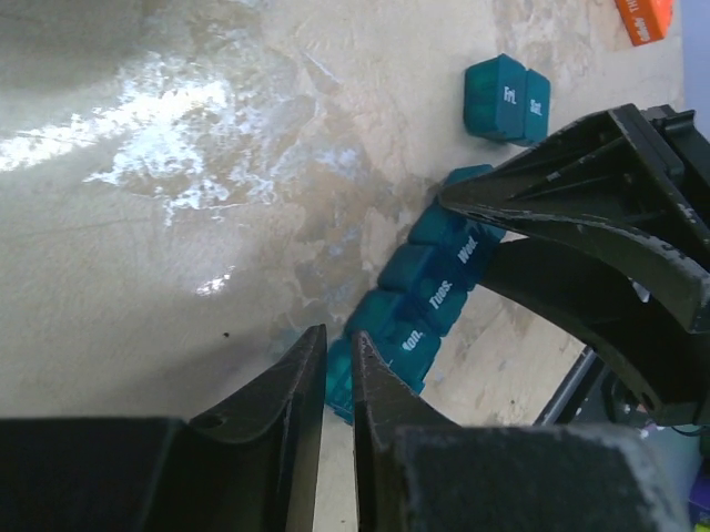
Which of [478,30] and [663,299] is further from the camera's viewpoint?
[478,30]

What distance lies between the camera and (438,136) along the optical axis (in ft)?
0.74

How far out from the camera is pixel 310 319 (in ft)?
0.60

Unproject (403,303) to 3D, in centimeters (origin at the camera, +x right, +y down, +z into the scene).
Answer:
(1.8, 1.5, 18.9)

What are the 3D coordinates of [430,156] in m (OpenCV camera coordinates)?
(0.036, -0.059, 0.224)

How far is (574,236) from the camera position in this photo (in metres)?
0.16

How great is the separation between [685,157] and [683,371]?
0.08 meters

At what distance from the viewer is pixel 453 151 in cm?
23.6

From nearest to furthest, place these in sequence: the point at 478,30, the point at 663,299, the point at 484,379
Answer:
1. the point at 663,299
2. the point at 478,30
3. the point at 484,379

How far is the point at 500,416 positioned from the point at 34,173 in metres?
0.28

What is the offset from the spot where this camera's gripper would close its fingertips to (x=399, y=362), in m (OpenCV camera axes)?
(0.024, 0.015, 0.036)

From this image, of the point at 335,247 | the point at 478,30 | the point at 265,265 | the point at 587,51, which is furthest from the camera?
the point at 587,51

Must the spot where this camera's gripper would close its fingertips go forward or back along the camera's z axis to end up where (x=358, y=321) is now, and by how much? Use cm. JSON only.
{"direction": "forward", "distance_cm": 4.2}

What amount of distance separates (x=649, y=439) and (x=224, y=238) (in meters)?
0.56

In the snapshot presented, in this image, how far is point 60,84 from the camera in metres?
0.12

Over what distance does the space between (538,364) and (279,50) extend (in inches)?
10.84

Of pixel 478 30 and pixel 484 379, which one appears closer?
pixel 478 30

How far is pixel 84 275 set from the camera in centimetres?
12.7

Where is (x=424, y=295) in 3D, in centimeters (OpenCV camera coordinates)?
(2.8, 1.2, 19.5)

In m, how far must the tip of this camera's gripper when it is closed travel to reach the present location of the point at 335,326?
0.04

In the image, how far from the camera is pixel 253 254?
16.3 centimetres

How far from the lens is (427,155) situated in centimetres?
22.3

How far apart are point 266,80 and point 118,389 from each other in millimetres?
119

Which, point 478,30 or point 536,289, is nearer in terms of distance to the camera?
point 536,289

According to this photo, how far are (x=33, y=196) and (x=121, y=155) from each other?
0.086 feet

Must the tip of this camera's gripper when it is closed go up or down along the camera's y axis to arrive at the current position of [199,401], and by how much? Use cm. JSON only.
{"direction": "down", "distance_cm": 2.3}

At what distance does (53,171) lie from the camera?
0.12 metres
